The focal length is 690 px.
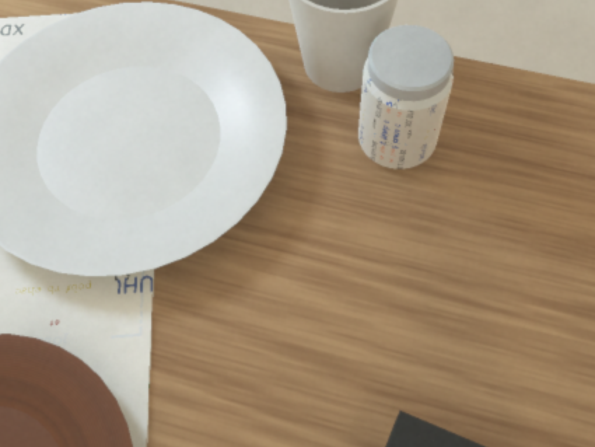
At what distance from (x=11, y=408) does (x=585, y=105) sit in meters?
0.493

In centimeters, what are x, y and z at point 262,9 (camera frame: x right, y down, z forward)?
(-4.9, -30.2, 96.1)

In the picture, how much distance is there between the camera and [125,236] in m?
0.513

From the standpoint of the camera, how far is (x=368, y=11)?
0.480 metres

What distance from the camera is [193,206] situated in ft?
1.716

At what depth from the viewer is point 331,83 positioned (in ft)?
1.866

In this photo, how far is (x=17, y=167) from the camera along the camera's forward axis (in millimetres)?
543

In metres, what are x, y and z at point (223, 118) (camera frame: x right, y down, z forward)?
(-0.061, -0.086, 0.562)

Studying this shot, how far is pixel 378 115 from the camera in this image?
48.7cm

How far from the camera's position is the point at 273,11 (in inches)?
37.77

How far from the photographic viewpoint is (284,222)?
52.7cm

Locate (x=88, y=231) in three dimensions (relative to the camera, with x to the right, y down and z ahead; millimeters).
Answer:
(-155, 6, 516)

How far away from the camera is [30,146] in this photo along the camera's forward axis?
1.822ft
